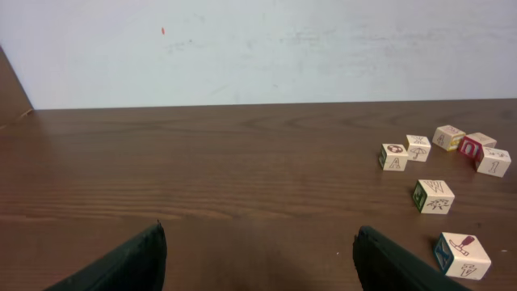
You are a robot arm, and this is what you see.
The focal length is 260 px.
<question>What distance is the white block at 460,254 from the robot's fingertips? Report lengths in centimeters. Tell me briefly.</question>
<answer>The white block at 460,254 sits 24.2cm from the gripper's fingertips.</answer>
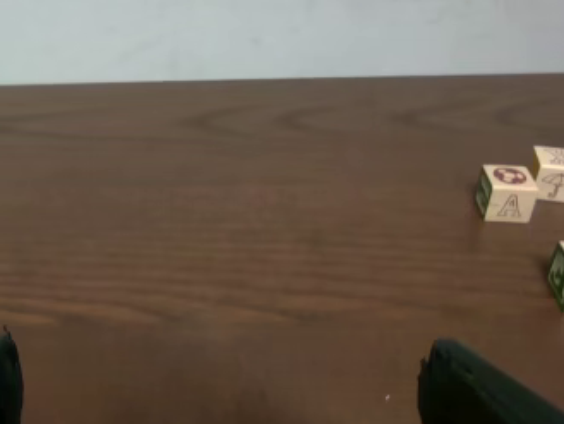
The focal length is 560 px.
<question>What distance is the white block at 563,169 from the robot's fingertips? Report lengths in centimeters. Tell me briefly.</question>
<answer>The white block at 563,169 sits 38.1cm from the gripper's fingertips.</answer>
